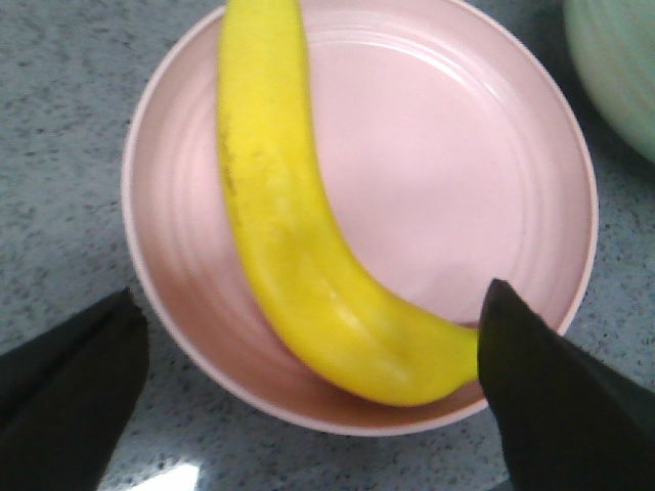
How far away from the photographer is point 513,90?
0.779 feet

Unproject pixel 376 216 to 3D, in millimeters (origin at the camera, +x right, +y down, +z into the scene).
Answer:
(21, -3, 223)

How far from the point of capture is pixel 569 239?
22.1cm

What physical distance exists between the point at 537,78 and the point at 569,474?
19.7 cm

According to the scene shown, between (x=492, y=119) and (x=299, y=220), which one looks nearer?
(x=299, y=220)

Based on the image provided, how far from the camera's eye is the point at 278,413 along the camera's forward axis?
173 mm

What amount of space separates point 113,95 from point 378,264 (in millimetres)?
139

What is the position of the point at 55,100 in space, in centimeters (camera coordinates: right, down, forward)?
(-11.8, -5.3, 21.9)

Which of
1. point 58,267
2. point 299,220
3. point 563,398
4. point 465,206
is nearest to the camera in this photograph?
point 563,398

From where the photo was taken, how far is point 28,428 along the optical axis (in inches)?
2.58

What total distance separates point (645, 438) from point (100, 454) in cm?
8.1

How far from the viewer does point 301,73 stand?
197mm

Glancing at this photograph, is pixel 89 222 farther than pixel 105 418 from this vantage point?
Yes

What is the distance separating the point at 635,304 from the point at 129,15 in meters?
0.271

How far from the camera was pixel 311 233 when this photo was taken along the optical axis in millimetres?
175

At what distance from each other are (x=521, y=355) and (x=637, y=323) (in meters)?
0.179

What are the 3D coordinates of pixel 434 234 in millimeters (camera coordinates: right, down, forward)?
(47, 5, 225)

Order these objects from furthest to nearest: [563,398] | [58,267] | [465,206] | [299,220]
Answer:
[465,206]
[58,267]
[299,220]
[563,398]

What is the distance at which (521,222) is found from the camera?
229 millimetres

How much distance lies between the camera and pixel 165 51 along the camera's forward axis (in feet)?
0.769

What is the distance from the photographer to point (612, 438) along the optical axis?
6.8 cm

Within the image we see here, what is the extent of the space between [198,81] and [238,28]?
0.091 ft

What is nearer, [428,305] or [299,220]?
[299,220]
